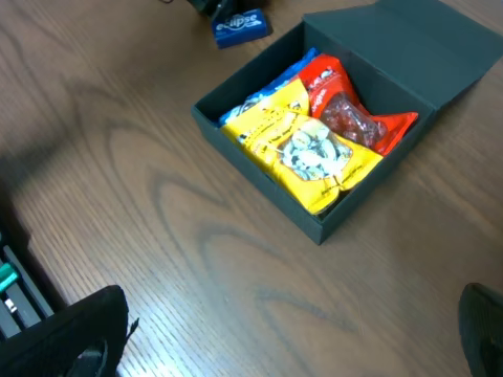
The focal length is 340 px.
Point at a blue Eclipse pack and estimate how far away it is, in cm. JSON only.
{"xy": [243, 27], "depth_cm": 49.3}
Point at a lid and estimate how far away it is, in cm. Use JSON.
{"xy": [430, 47], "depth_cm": 48.5}
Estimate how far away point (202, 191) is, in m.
0.418
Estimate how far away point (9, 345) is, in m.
0.065
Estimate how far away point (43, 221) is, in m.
0.410
